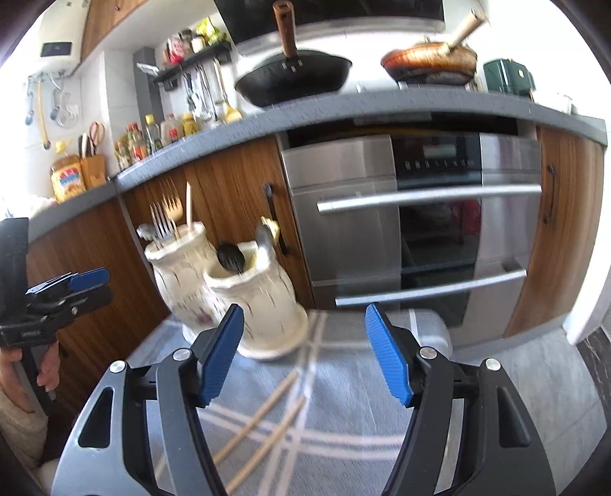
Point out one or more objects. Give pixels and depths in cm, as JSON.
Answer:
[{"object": "steel oven", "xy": [419, 229], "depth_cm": 42.8}, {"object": "grey counter", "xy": [344, 110], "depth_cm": 32.8}]

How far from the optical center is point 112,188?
44.8 centimetres

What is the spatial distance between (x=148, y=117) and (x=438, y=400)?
43.74 inches

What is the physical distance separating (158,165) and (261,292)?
1.334ft

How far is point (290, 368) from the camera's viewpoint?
0.240 meters

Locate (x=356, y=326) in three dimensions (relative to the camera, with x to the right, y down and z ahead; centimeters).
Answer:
(6.7, 9.4, 27.7)

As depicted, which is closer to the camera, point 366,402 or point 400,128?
point 366,402

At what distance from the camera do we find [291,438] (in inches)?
6.41

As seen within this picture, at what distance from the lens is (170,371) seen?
6.2 cm

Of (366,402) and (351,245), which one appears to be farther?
(351,245)

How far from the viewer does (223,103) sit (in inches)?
32.88

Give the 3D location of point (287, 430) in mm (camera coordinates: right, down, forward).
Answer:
(-14, 167, 171)

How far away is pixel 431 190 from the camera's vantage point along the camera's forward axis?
1.157 feet

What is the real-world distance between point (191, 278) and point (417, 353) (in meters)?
0.231

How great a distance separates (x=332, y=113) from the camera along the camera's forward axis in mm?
333

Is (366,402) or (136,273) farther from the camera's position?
(136,273)

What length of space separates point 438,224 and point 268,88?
20.49 inches

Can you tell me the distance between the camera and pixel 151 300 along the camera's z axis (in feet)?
1.932
